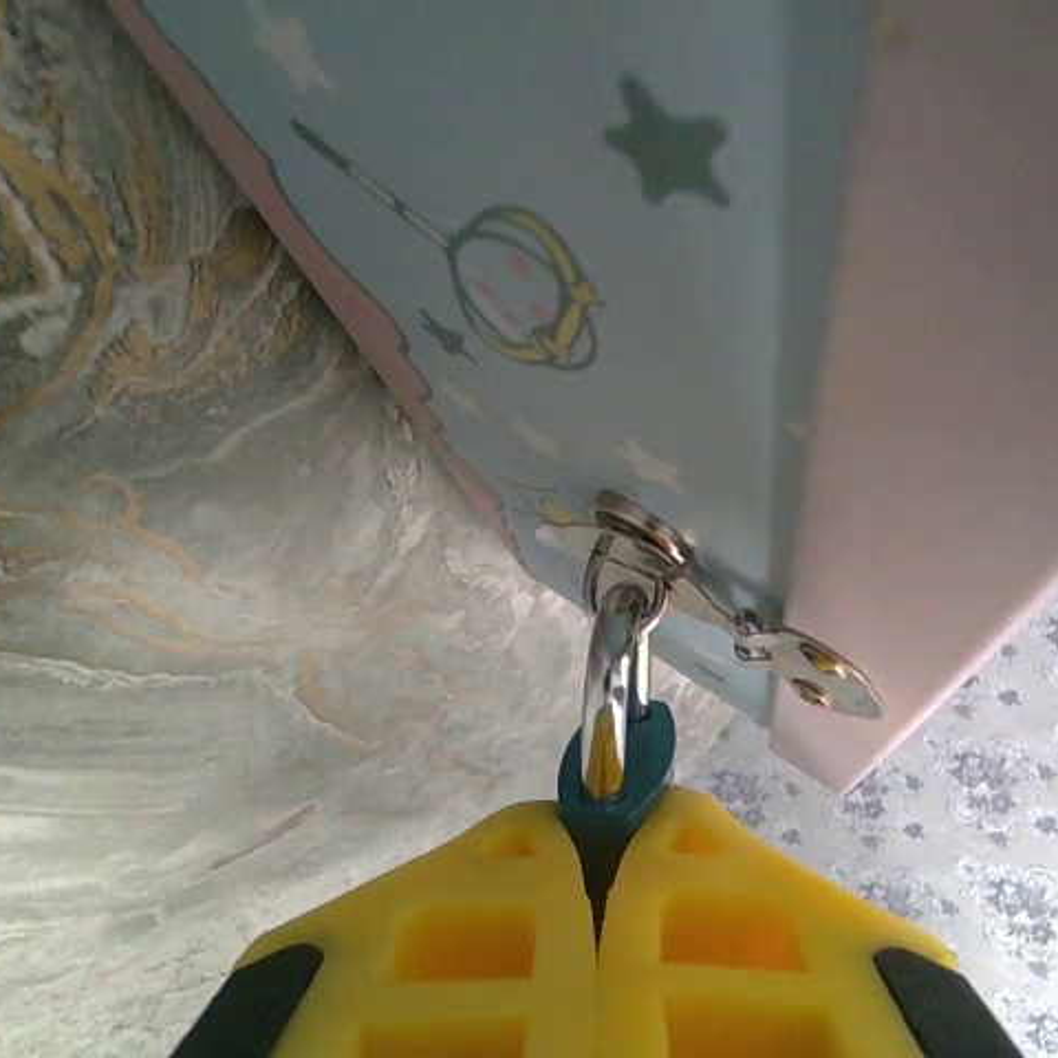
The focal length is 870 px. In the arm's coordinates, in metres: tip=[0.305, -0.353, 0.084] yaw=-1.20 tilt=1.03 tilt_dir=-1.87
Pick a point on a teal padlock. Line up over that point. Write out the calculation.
Teal padlock: pixel (613, 779)
Where the gripper would land: (202, 541)
Error right in the picture ≈ 0.005 m
Error up in the picture ≈ 0.012 m (measured parallel to the ground, though from here the point appears below the landing spot)
Picture right, in the arm's axes = (cos(yaw), sin(yaw)) = (cos(-1.20), sin(-1.20)) = (0.362, -0.932)
Picture up, in the arm's axes = (-sin(yaw), cos(yaw)) = (0.932, 0.362)
Move = error right × picture right + error up × picture up = 0.005 × (0.362, -0.932) + 0.012 × (0.932, 0.362) = (0.013, 0.000) m
Goal = tip + move = (0.305, -0.353) + (0.013, 0.000) = (0.318, -0.353) m
Distance to move = √(0.013² + 0.000²) = 0.013 m
Lined up already (within 0.02 m)? 0.013 < 0.02, so yes
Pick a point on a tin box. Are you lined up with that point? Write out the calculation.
Tin box: pixel (594, 243)
Where the gripper would land: (202, 541)
Error right in the picture ≈ 0.022 m
Error up in the picture ≈ 0.059 m
Picture right, in the arm's axes = (cos(yaw), sin(yaw)) = (cos(-1.20), sin(-1.20)) = (0.362, -0.932)
Picture up, in the arm's axes = (-sin(yaw), cos(yaw)) = (0.932, 0.362)
Move = error right × picture right + error up × picture up = 0.022 × (0.362, -0.932) + 0.059 × (0.932, 0.362) = (0.063, 0.001) m
Goal = tip + move = (0.305, -0.353) + (0.063, 0.001) = (0.368, -0.352) m
Distance to move = √(0.063² + 0.001²) = 0.063 m
Lined up (within 0.02 m)? 0.063 ≥ 0.02, so no
